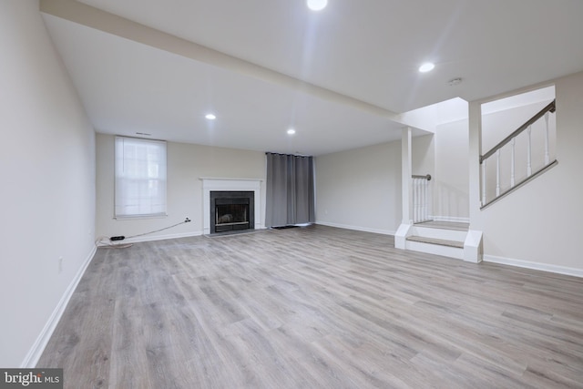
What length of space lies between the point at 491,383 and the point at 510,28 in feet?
8.93

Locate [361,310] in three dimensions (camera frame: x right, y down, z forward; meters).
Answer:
(0.63, 1.05, 2.14)

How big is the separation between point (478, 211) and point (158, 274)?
4794mm

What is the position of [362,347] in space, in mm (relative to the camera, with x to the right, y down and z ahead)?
(486, 1054, 1624)

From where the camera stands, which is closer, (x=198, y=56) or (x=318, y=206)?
(x=198, y=56)

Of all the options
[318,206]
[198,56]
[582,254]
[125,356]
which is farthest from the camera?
[318,206]

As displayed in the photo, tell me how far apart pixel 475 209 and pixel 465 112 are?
2.43 metres

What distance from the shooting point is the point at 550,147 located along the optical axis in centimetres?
391

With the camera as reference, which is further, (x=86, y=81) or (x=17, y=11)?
(x=86, y=81)

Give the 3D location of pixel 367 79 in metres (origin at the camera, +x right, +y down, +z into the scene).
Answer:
(0.96, -1.45, 2.98)

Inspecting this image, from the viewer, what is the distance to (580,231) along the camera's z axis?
2855 millimetres

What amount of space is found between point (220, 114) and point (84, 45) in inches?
74.7

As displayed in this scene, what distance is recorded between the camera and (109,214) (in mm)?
4914

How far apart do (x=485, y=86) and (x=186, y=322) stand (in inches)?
177

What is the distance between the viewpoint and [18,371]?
1.25 meters

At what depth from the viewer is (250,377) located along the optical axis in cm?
136

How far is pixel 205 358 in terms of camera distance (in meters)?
1.53

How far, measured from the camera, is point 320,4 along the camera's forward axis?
1764 millimetres

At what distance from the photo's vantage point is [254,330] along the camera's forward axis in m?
1.84

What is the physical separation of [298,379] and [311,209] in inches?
273

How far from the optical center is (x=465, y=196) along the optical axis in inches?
192

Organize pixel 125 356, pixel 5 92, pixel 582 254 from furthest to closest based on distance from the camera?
1. pixel 582 254
2. pixel 125 356
3. pixel 5 92
